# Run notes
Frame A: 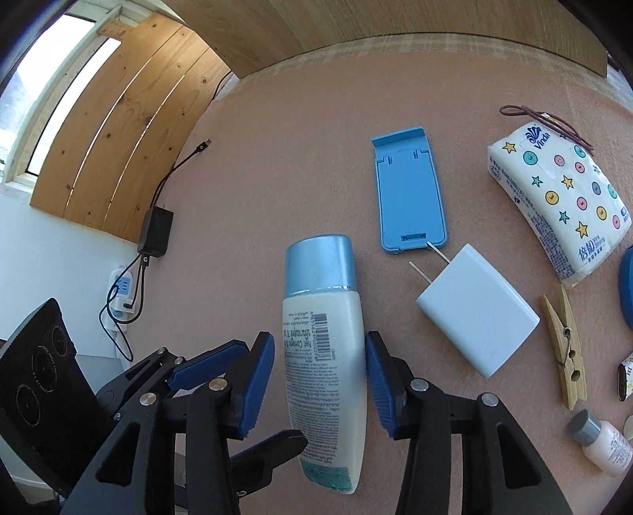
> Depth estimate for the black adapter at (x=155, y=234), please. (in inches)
About 11.2 inches.
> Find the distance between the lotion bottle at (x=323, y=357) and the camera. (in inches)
About 4.2 inches.
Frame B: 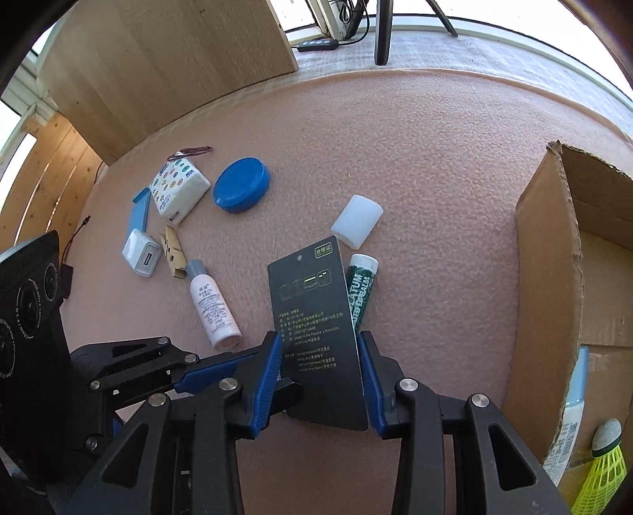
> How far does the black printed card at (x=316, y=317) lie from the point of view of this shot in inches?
About 4.8 inches.
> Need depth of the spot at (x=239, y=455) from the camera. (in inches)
About 5.1 inches.
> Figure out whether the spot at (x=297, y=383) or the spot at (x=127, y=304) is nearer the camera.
The spot at (x=297, y=383).
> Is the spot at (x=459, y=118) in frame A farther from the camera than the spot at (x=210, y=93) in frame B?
No.
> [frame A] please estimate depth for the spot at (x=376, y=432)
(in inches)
About 4.3 inches.
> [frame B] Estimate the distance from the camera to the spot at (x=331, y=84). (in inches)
About 8.0 inches.
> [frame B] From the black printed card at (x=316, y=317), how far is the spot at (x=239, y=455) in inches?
About 4.6 inches.
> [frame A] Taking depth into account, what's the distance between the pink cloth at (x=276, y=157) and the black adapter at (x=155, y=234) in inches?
About 8.3 inches.
